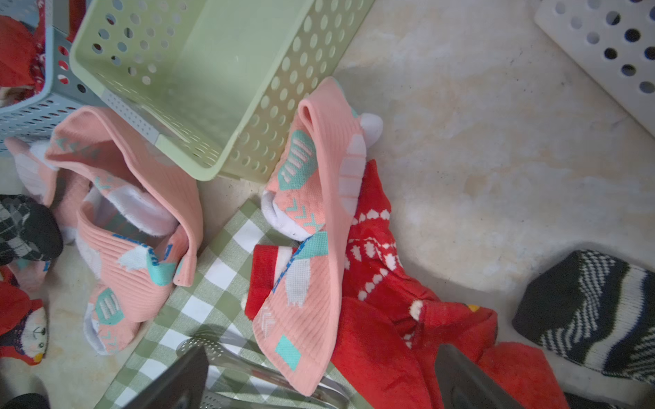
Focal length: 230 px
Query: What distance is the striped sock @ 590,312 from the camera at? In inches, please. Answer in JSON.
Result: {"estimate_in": 6.3}
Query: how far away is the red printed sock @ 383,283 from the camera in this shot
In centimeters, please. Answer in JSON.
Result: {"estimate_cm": 19.8}
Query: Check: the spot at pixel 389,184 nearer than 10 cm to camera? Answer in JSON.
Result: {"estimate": false}
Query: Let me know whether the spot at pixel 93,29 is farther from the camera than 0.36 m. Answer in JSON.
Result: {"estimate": false}
